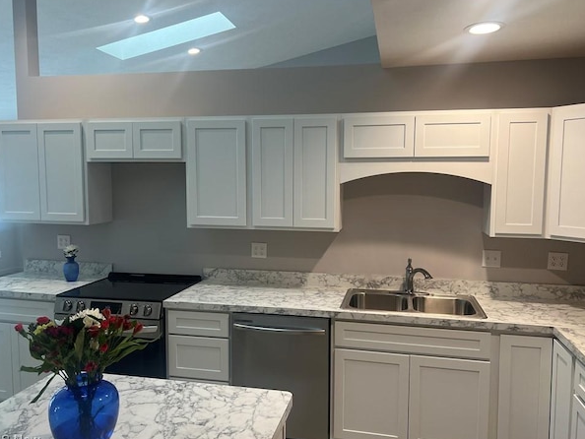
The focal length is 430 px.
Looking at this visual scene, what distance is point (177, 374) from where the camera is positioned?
8.97 ft

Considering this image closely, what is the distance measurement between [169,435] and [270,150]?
1.90m

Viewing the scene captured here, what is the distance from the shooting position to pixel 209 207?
289 centimetres

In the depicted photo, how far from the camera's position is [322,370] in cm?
252

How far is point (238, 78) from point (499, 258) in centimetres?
219

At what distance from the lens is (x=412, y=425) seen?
8.03 ft

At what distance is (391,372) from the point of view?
2.46 metres

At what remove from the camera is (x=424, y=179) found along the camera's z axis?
9.42 feet

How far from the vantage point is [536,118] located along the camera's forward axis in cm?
240

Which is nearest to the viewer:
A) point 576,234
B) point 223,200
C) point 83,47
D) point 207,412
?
point 207,412

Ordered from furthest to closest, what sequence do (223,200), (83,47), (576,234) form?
(83,47), (223,200), (576,234)

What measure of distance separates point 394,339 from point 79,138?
2494 millimetres

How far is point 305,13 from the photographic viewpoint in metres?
3.78

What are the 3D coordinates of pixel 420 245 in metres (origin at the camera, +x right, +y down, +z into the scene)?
(0.87, 0.18, 2.92)

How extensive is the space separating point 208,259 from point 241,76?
4.52 ft

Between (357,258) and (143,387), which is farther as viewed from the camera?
(357,258)

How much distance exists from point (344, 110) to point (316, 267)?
1.12 m

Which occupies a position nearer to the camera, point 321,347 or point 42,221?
point 321,347

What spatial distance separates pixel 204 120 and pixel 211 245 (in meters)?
0.95

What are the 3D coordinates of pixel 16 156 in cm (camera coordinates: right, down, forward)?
(-200, -46, 311)

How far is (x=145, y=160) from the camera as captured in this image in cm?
296

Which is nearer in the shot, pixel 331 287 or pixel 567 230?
pixel 567 230

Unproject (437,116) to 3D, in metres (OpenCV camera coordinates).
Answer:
(0.85, -0.60, 2.51)
